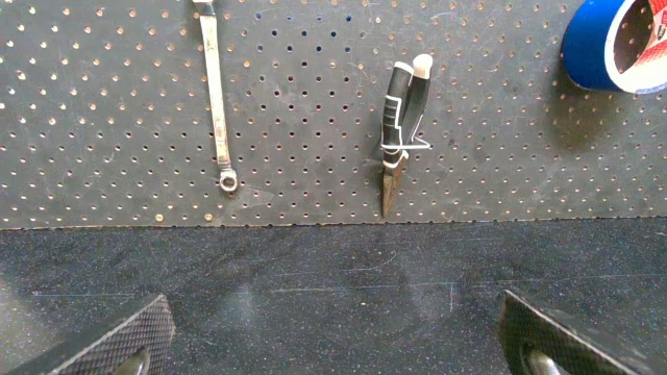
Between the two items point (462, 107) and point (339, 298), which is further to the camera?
point (462, 107)

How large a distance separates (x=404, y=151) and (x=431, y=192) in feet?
0.226

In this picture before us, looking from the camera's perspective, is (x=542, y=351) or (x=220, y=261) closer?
(x=542, y=351)

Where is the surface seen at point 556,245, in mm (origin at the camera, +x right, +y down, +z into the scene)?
(246, 61, 358)

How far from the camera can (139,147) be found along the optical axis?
0.331m

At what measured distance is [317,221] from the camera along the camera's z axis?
38.0 cm

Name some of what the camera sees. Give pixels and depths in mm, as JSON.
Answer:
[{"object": "silver wrench", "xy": [217, 99], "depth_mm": 311}, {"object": "blue tape roll", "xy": [608, 44], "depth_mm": 276}]

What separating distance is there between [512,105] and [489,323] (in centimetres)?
21.0

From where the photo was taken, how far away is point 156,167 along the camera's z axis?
34.1 centimetres

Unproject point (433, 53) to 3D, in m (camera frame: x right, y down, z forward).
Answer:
(0.099, -0.125, 0.312)

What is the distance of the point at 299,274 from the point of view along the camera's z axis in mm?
315

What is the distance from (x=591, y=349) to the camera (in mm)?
62

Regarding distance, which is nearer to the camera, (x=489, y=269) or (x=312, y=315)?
(x=312, y=315)

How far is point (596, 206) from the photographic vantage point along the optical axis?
0.395 m

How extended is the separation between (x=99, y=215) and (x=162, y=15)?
21.7cm

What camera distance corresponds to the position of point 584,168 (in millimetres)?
373

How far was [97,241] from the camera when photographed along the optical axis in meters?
0.347

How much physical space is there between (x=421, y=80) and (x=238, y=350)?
0.269 m
